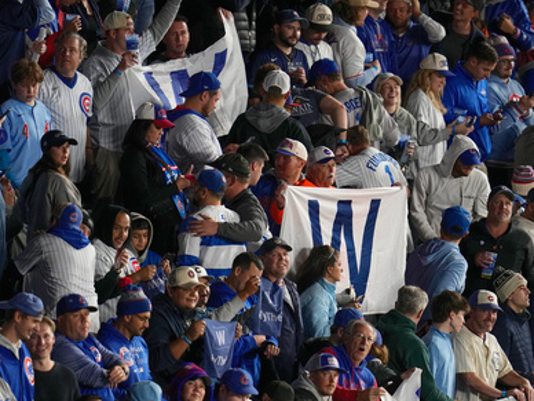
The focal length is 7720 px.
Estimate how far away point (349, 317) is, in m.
45.530
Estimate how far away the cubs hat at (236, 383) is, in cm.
4830.0
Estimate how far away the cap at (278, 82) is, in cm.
4990.0
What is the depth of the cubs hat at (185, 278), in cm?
4930.0
